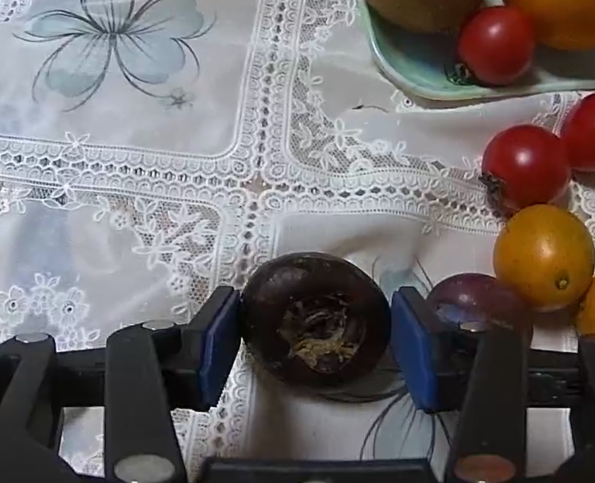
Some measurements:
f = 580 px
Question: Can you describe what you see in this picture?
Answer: Your gripper's two jaws are on either side of a dark round fruit on a lacy white floral tablecloth, with red, orange and purple produce and a pale green dish to the right.

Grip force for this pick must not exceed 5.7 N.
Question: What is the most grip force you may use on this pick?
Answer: 5.7 N

Question: What's the distance to the green tray at (419, 63) from the camera position? Roughly is fine. Say it as you would aloud.
Answer: Twenty-three centimetres.

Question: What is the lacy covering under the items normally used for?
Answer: Covering and protecting a table

Question: From where the camera stands, is pixel (163, 114) or the dark round fruit at (315, 328) closer?
Answer: The dark round fruit at (315, 328).

Question: What's farther from the viewpoint: pixel (79, 464) or pixel (180, 89)?
Answer: Pixel (180, 89).

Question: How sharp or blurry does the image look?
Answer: Fairly clear, slightly soft

Question: Are the camera and the plum at (474, 296) separated by more than 10 centimetres?
Answer: Yes.

